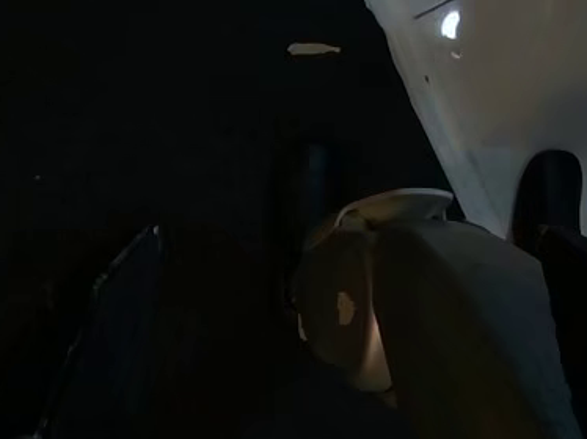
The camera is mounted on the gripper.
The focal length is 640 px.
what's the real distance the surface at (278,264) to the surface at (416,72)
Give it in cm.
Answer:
Approximately 23.7 cm.
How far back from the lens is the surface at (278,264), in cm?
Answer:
Depth: 63.6 cm.
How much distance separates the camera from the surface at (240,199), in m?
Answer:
0.625 m from the camera.
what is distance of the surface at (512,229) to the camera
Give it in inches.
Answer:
About 26.3 in from the camera.
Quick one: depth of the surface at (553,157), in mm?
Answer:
I'd estimate 685 mm.
